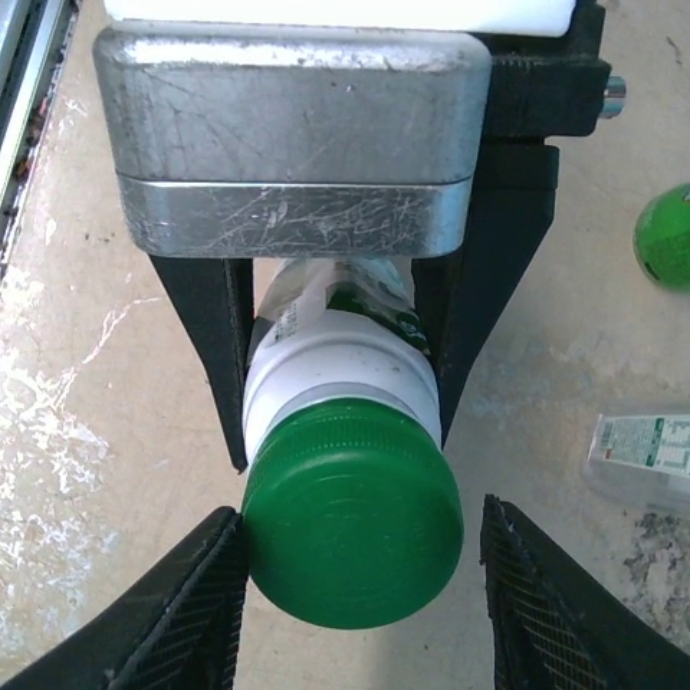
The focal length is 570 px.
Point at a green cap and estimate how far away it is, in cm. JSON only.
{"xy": [351, 509], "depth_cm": 9.4}
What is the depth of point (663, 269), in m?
0.35
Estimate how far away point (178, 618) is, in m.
0.06
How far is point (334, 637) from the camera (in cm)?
28.7
